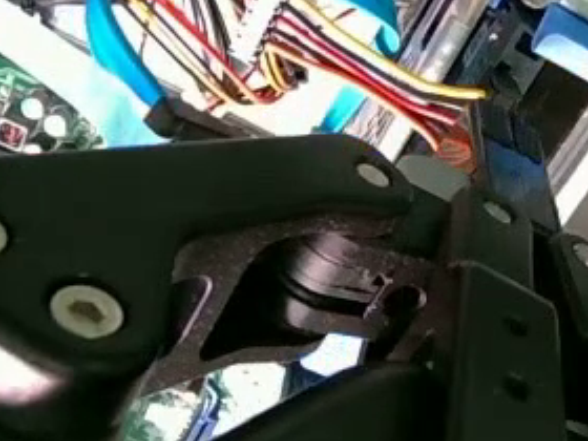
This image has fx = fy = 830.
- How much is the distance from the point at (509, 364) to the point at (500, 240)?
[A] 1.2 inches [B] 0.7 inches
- [A]
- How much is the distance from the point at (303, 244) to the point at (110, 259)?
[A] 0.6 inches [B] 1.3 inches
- [B]
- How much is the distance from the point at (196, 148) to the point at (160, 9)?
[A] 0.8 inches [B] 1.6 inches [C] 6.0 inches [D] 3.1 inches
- [C]
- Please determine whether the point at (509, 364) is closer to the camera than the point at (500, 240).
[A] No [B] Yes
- [B]
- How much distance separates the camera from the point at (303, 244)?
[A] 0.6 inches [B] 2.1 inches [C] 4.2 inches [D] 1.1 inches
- [C]
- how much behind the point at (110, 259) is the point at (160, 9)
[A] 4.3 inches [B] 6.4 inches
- [B]
